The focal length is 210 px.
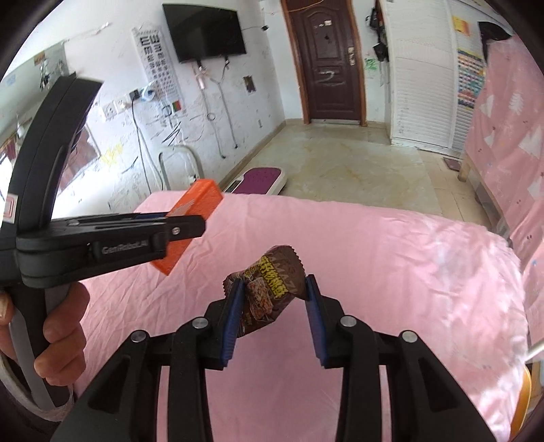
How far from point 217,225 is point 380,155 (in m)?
2.053

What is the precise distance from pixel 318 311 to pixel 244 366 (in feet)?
0.279

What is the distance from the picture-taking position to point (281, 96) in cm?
253.8

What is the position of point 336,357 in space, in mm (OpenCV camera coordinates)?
(23, 46, 64)

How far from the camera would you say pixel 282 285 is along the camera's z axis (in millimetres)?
106

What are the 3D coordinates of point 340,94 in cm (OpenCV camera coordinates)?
(90.4, -185.3, 226.4)

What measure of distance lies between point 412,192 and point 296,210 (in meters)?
1.554

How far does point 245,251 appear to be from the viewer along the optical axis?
21.2 centimetres

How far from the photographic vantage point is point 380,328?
126 millimetres

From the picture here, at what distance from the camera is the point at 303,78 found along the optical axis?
2.249 m

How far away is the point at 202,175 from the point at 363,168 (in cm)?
150.7

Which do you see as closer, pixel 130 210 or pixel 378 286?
pixel 378 286

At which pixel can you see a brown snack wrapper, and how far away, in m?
(272, 289), 0.108 m

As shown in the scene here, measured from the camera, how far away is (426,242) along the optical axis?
6.46 inches

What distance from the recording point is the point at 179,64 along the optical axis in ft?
3.231

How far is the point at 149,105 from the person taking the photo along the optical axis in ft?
3.018

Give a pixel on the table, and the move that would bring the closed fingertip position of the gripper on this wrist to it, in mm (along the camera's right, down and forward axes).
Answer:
(408, 272), offset (115, -1, 21)

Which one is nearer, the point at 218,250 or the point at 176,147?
the point at 218,250

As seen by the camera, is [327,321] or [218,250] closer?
[327,321]

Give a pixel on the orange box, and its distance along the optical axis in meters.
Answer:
[194,207], 0.167 meters
